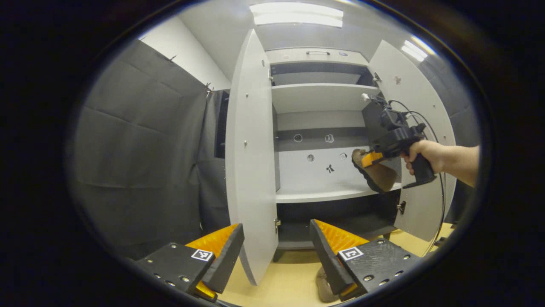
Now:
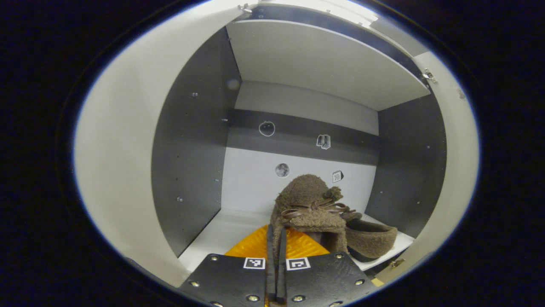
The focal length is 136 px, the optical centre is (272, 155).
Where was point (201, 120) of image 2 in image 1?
hidden
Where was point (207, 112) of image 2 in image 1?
hidden
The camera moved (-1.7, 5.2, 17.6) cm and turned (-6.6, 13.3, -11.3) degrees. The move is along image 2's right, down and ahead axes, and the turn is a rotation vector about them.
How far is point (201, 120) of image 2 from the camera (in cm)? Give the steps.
Match in image 1: hidden, so can't triangulate
Depth by eye ≈ 19.0 cm
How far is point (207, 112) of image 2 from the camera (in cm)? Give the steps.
Match in image 1: hidden, so can't triangulate
Depth by eye ≈ 20.2 cm
